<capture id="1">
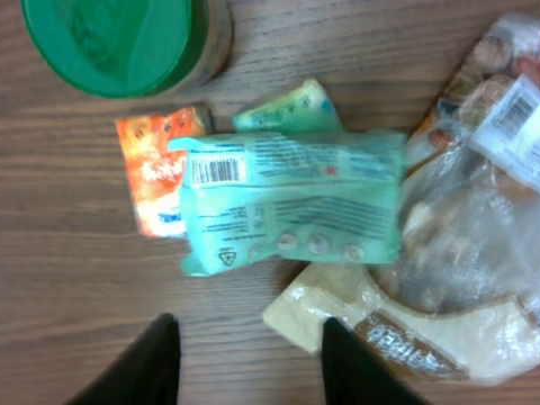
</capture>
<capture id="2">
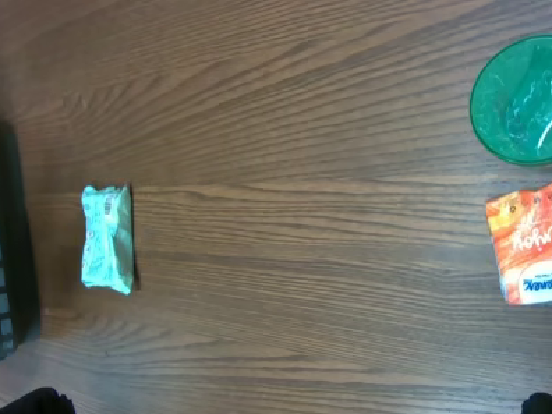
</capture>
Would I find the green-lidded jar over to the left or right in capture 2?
right
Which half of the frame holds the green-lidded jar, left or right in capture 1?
left
